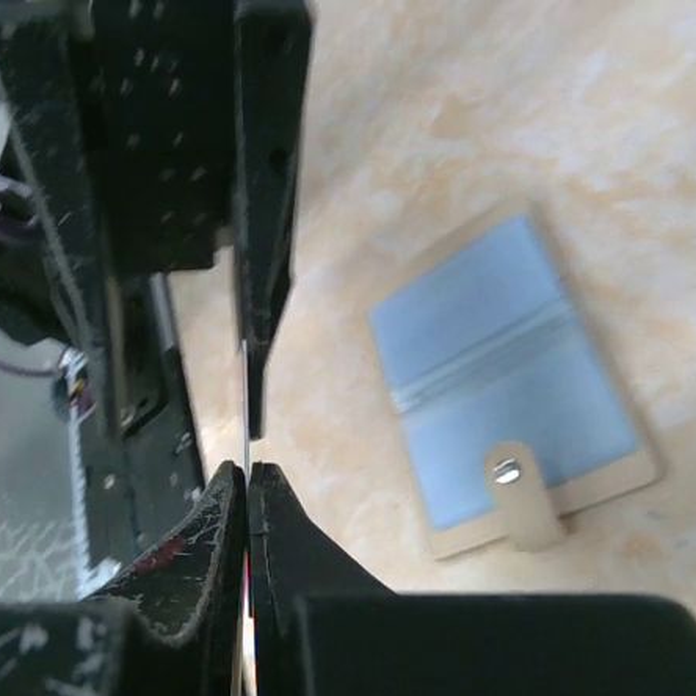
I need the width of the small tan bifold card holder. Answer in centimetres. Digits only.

9.6

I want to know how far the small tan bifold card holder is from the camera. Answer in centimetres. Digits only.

30.7

